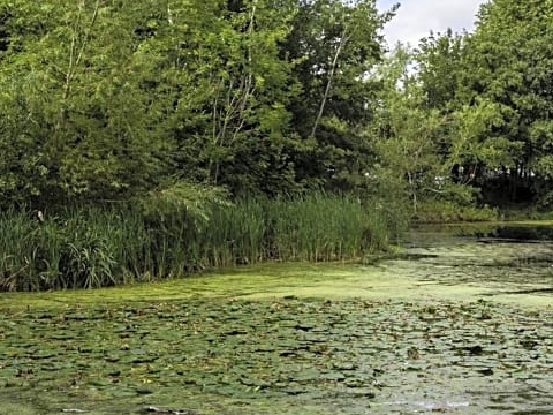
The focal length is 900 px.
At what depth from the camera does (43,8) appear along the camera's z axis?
1138 centimetres

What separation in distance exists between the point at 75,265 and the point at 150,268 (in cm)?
112

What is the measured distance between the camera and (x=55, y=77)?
1151 centimetres

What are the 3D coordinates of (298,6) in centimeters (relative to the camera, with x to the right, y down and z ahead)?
(46, -413, 1843)

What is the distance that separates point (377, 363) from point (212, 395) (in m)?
1.45

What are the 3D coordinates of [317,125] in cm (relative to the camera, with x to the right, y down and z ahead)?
(89, -179, 1944)

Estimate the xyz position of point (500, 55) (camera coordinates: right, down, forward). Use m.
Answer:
(8.76, -5.94, 34.37)

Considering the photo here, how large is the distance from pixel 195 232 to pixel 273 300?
3387mm

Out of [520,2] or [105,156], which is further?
[520,2]

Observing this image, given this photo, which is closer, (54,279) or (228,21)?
(54,279)

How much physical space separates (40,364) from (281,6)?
11.9 meters

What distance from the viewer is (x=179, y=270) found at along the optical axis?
12.2 m

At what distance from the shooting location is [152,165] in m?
12.3

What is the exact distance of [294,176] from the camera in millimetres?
18240

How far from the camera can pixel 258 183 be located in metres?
17.5

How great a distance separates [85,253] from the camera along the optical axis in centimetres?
1083

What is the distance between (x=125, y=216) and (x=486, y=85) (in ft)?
81.2

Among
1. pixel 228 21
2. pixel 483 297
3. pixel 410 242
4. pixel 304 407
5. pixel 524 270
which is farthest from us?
pixel 410 242

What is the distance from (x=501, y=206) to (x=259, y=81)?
20.9m

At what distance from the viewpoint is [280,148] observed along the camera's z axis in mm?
17399

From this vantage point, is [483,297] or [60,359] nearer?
[60,359]

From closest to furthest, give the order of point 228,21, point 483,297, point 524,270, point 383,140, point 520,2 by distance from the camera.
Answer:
point 483,297 → point 524,270 → point 228,21 → point 383,140 → point 520,2

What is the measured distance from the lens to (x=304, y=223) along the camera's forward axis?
14766 mm
